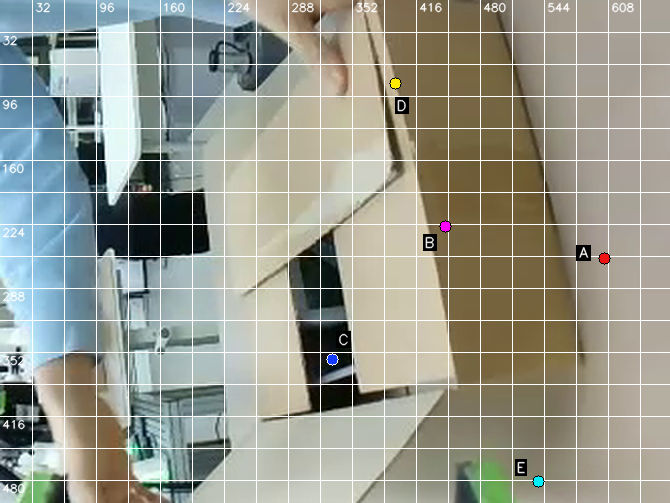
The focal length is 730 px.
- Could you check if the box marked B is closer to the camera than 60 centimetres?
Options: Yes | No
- Yes
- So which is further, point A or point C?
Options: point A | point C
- point C
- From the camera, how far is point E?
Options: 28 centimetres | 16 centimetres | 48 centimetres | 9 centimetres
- 48 centimetres
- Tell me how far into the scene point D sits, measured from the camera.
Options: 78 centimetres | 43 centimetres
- 43 centimetres
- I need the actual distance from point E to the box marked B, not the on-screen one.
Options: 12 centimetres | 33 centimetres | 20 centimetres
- 20 centimetres
